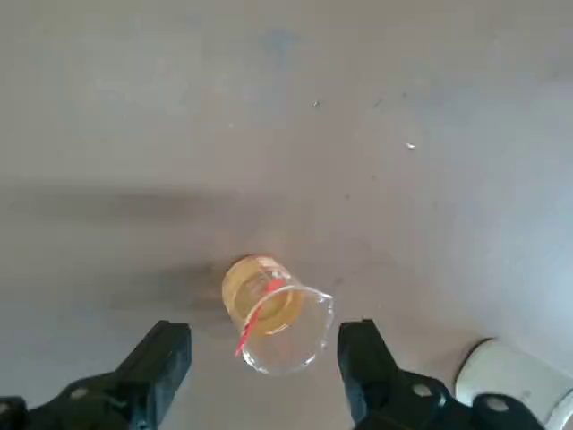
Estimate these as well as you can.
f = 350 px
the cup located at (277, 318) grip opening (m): 0.076
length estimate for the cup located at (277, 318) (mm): 110
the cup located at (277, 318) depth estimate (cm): 33.1
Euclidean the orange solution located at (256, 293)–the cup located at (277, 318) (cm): 5.9
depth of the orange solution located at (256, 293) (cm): 28.5
